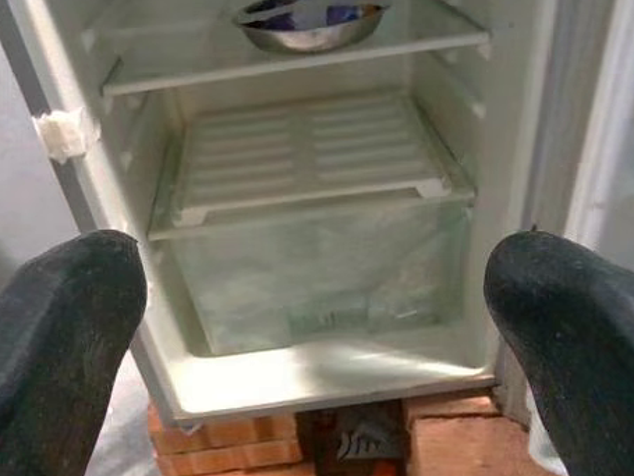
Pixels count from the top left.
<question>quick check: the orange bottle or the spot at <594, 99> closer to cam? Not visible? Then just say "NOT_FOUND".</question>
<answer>NOT_FOUND</answer>
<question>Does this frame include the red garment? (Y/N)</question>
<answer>N.</answer>
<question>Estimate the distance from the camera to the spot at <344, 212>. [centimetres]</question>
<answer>65.0 cm.</answer>
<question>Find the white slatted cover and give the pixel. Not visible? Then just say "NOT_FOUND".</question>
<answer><311, 153></answer>
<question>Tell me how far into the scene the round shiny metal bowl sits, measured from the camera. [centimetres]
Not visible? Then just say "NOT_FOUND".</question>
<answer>55.2 cm.</answer>
